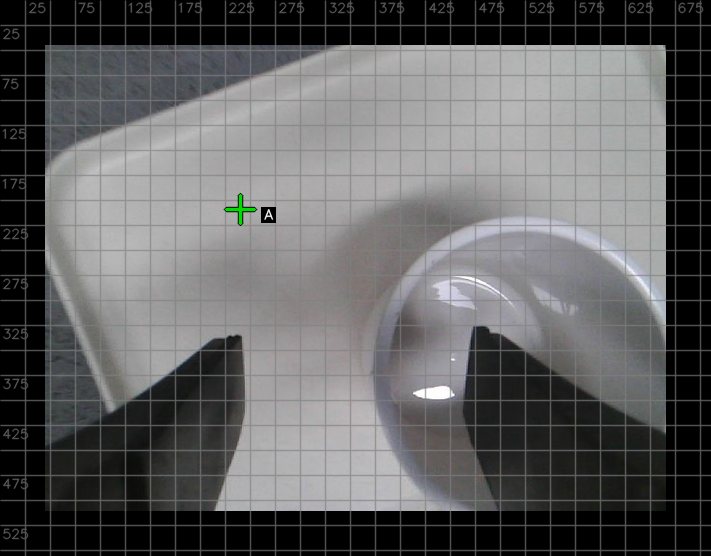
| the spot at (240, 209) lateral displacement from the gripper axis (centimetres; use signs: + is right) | -5.2 |
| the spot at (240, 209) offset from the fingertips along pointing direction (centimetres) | 11.9 |
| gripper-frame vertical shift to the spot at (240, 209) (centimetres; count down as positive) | -1.5 |
